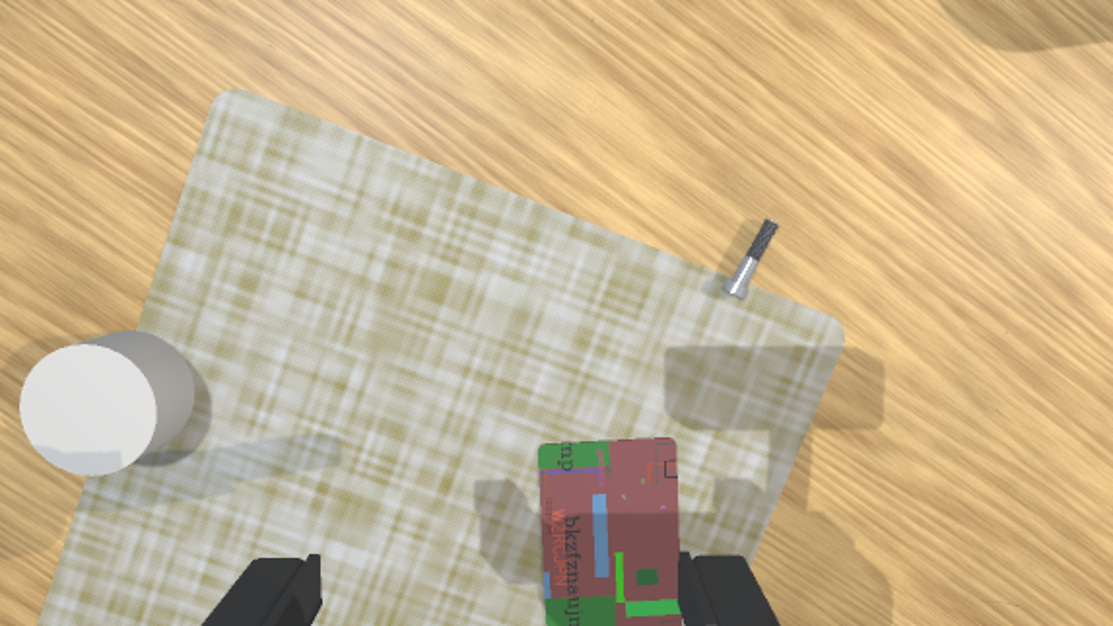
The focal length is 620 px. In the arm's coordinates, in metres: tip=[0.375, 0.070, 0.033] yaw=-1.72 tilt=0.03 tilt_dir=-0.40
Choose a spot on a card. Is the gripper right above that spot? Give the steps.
Card: pixel (610, 545)
Spot straight below the gripper: (519, 410)
Gap right in the picture ≈ 0.035 m
Gap up in the picture ≈ -0.054 m
Picture right, in the arm's axes = (cos(yaw), sin(yaw)) = (cos(-1.72), sin(-1.72)) = (-0.149, -0.989)
Picture up, in the arm's axes = (-sin(yaw), cos(yaw)) = (0.989, -0.149)
Move = gap right × picture right + gap up × picture up = 0.035 × (-0.149, -0.989) + (-0.054) × (0.989, -0.149) = (-0.059, -0.027) m
New position = tip + move = (0.375, 0.070) + (-0.059, -0.027) = (0.316, 0.043) m
Distance to move = √((-0.059)² + (-0.027)²) = 0.065 m
Lined up (within 0.02 m)? 0.065 ≥ 0.02, so no
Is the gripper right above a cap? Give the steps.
Cap: pixel (105, 401)
Spot straight below the gripper: (519, 410)
Gap right in the picture ≈ -0.140 m
Gap up in the picture ≈ 0.012 m
Picture right, in the arm's axes = (cos(yaw), sin(yaw)) = (cos(-1.72), sin(-1.72)) = (-0.149, -0.989)
Picture up, in the arm's axes = (-sin(yaw), cos(yaw)) = (0.989, -0.149)
Move = gap right × picture right + gap up × picture up = -0.140 × (-0.149, -0.989) + 0.012 × (0.989, -0.149) = (0.033, 0.137) m
New position = tip + move = (0.375, 0.070) + (0.033, 0.137) = (0.408, 0.207) m
Distance to move = √(0.033² + 0.137²) = 0.141 m
Lined up (within 0.02 m)? 0.141 ≥ 0.02, so no
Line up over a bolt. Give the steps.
Bolt: pixel (750, 261)
Spot straight below the gripper: (519, 410)
Gap right in the picture ≈ 0.085 m
Gap up in the picture ≈ 0.058 m
Picture right, in the arm's axes = (cos(yaw), sin(yaw)) = (cos(-1.72), sin(-1.72)) = (-0.149, -0.989)
Picture up, in the arm's axes = (-sin(yaw), cos(yaw)) = (0.989, -0.149)
Move = gap right × picture right + gap up × picture up = 0.085 × (-0.149, -0.989) + 0.058 × (0.989, -0.149) = (0.045, -0.093) m
New position = tip + move = (0.375, 0.070) + (0.045, -0.093) = (0.420, -0.023) m
Distance to move = √(0.045² + (-0.093)²) = 0.103 m
Lined up already (within 0.02 m)? 0.103 ≥ 0.02, so no
